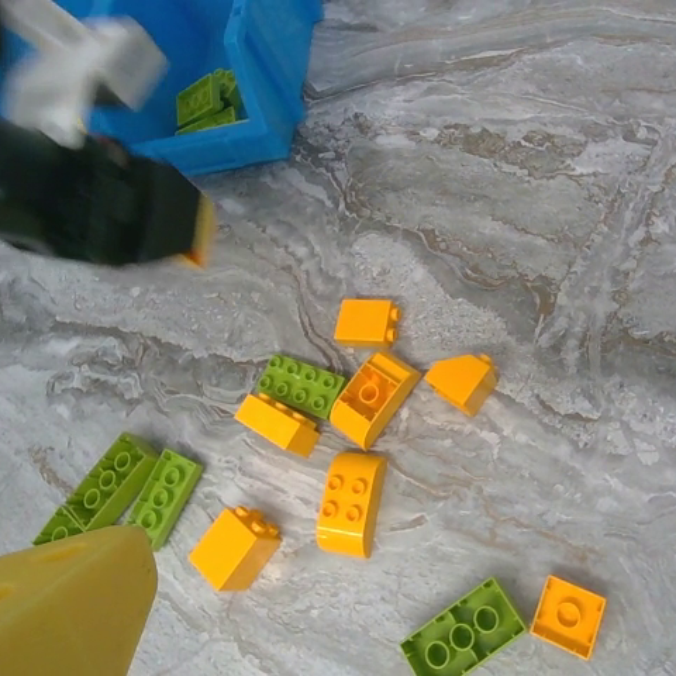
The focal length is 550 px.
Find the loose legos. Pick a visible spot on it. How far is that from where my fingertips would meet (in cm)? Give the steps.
Where the fingertips would meet: at (423, 546), depth ≈ 9.3 cm
Loose legos: at (351, 503), depth ≈ 33.6 cm
Ahead = object depth - fingertip depth = 33.6 - 9.3 = 24.3 cm
Right of the fingertips ≈ -4.1 cm
Down from the fingertips ≈ 6.5 cm
Straight-line distance = √(ahead² + right² + down²) = √(24.3² + (-4.1)² + 6.5²) = 25.5 cm
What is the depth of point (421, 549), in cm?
33.3
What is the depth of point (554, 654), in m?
0.293
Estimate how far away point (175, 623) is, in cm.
35.7
